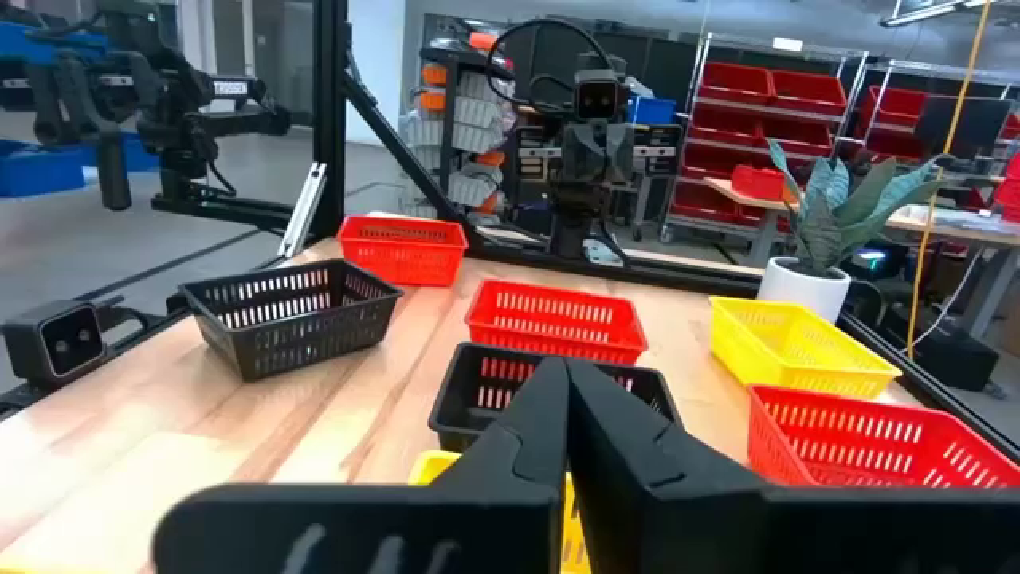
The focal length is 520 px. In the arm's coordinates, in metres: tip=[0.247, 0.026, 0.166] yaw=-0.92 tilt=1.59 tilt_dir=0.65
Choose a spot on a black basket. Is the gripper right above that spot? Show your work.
Black basket: at (278, 335)
Where the gripper would land: below the picture
Offset right in the picture ~ -0.175 m
Offset up in the picture ~ 0.262 m
Picture right, in the arm's axes = (cos(yaw), sin(yaw)) = (cos(-0.92), sin(-0.92)) = (0.606, -0.796)
Picture up, in the arm's axes = (-sin(yaw), cos(yaw)) = (0.796, 0.606)
Move = offset right * picture right + offset up * picture up = -0.175 * (0.606, -0.796) + 0.262 * (0.796, 0.606) = (0.103, 0.298) m
Goal = tip + move = (0.247, 0.026) + (0.103, 0.298) = (0.350, 0.324) m
Length of the move = sqrt(0.103**2 + 0.298**2) = 0.315 m
Lined up (within 0.02 m)? 0.315 >= 0.02, so no
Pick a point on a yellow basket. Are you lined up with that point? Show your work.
Yellow basket: at (762, 351)
Where the gripper would land: below the picture
Offset right in the picture ~ 0.223 m
Offset up in the picture ~ 0.305 m
Picture right, in the arm's axes = (cos(yaw), sin(yaw)) = (cos(-0.92), sin(-0.92)) = (0.606, -0.796)
Picture up, in the arm's axes = (-sin(yaw), cos(yaw)) = (0.796, 0.606)
Move = offset right * picture right + offset up * picture up = 0.223 * (0.606, -0.796) + 0.305 * (0.796, 0.606) = (0.378, 0.007) m
Goal = tip + move = (0.247, 0.026) + (0.378, 0.007) = (0.625, 0.033) m
Length of the move = sqrt(0.378**2 + 0.007**2) = 0.378 m
Lined up (within 0.02 m)? 0.378 >= 0.02, so no
